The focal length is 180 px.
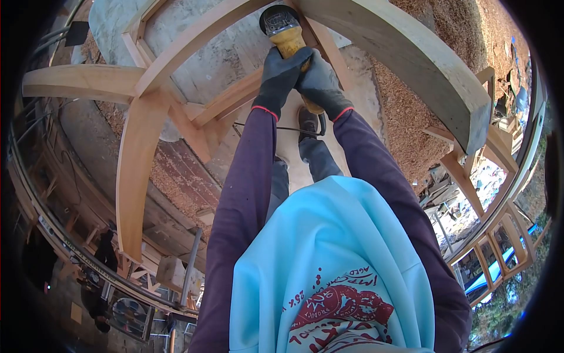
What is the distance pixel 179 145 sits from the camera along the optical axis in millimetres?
949

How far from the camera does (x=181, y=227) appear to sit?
54.18 inches

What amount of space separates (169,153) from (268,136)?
985 mm

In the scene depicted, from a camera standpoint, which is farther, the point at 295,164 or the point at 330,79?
the point at 295,164

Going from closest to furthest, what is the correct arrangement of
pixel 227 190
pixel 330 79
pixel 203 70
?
pixel 227 190 < pixel 330 79 < pixel 203 70

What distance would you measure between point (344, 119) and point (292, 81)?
0.12 m

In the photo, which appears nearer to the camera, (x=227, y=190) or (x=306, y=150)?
(x=227, y=190)

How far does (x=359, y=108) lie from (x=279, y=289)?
93.7 centimetres

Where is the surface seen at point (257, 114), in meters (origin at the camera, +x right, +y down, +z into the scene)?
(-0.043, -0.097, 0.284)

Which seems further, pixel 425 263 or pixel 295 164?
pixel 295 164

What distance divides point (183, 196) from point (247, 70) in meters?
1.14

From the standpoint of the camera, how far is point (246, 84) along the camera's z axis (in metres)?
0.41

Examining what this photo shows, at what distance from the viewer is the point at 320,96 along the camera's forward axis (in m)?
0.31

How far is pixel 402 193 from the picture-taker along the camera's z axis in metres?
0.24

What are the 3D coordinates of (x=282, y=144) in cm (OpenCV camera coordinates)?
(-0.1, -16.8, 104.3)

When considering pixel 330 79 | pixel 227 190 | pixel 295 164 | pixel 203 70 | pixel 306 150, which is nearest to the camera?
pixel 227 190

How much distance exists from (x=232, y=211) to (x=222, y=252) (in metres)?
0.06

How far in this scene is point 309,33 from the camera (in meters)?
0.33

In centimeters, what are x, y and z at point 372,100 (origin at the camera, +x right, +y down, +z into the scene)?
(48.5, -40.0, 83.6)

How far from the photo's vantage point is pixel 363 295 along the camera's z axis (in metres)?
0.13

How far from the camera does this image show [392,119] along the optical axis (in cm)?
94.6

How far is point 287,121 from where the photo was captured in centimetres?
93.5

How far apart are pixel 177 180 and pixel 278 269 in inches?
47.98
